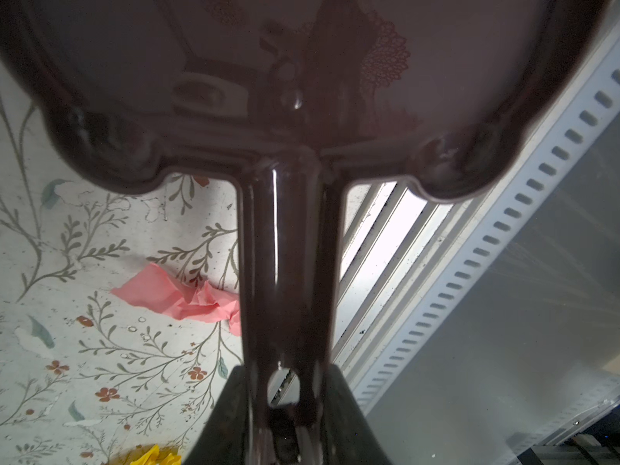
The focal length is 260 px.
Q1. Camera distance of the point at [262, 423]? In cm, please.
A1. 8.1

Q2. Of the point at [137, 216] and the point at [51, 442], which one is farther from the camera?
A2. point at [51, 442]

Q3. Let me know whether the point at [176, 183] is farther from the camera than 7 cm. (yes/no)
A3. yes

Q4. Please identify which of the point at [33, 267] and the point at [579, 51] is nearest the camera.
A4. point at [579, 51]

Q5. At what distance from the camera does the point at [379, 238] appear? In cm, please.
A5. 19.6

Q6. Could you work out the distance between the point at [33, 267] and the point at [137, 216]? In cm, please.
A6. 7.4

